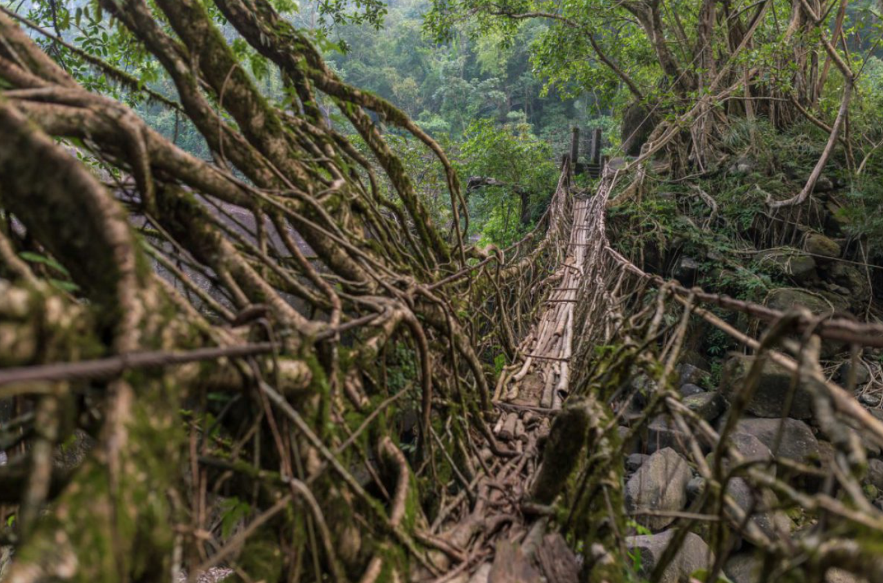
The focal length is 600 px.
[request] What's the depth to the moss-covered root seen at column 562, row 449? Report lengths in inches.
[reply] About 135.6 in.
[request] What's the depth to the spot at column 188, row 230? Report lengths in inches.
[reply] About 119.4 in.
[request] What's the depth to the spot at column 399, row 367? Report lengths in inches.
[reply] About 153.8 in.
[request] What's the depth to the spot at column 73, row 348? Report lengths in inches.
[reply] About 83.5 in.
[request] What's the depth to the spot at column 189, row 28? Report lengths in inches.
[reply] About 145.2 in.
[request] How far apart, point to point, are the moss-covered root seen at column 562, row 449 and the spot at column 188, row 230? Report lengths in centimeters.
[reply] About 236.6 cm.
